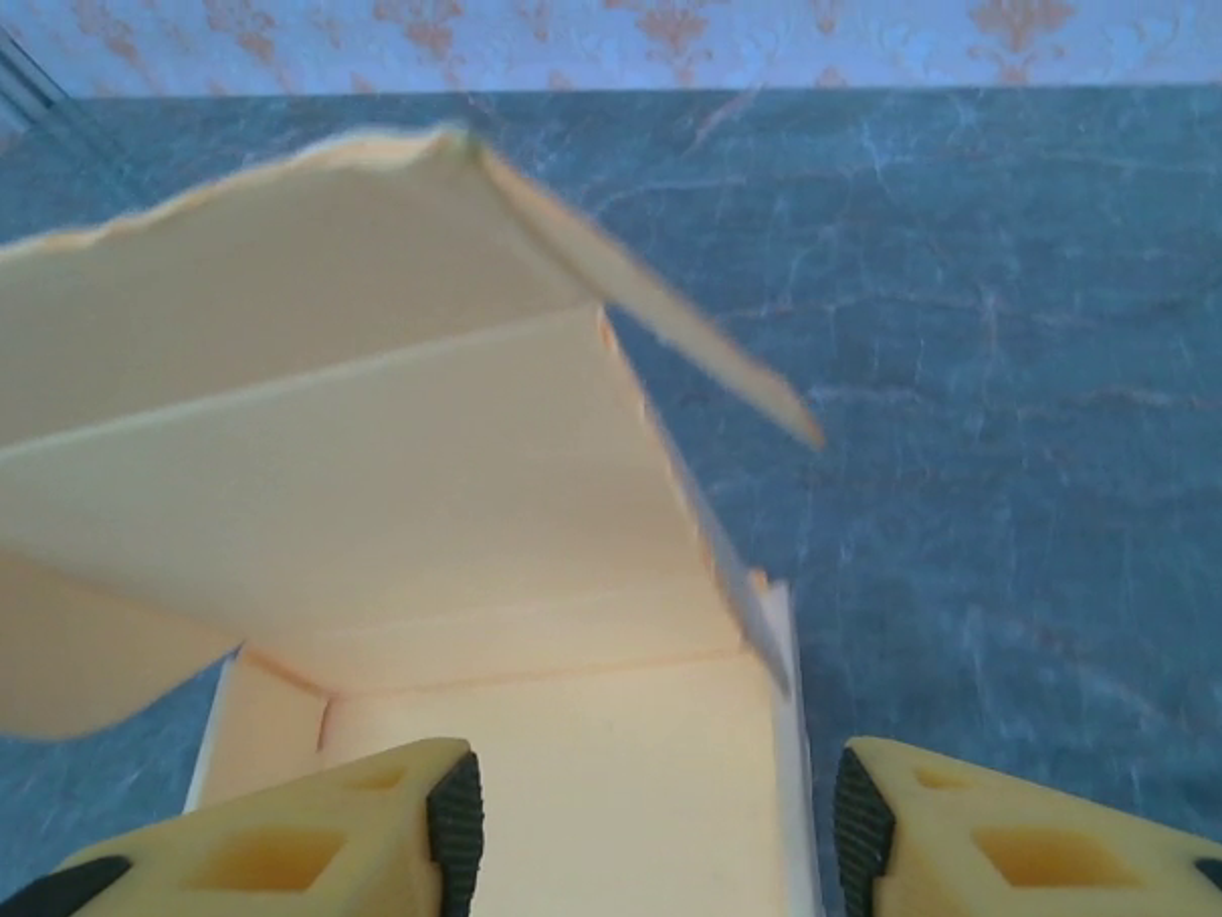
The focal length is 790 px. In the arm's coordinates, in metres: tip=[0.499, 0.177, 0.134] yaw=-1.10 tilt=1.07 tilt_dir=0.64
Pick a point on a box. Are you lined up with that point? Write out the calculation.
Box: at (330, 429)
Going straight down, the gripper lands at: (788, 876)
Error right in the image: about -0.052 m
Error up in the image: about 0.056 m
Image right, in the arm's axes = (cos(yaw), sin(yaw)) = (cos(-1.10), sin(-1.10)) = (0.454, -0.891)
Image up, in the arm's axes = (-sin(yaw), cos(yaw)) = (0.891, 0.454)
Move = error right * image right + error up * image up = -0.052 * (0.454, -0.891) + 0.056 * (0.891, 0.454) = (0.026, 0.072) m
Target = tip + move = (0.499, 0.177) + (0.026, 0.072) = (0.525, 0.249) m
Distance to move = sqrt(0.026^2 + 0.072^2) = 0.077 m
Lined up (within 0.02 m)? 0.077 >= 0.02, so no
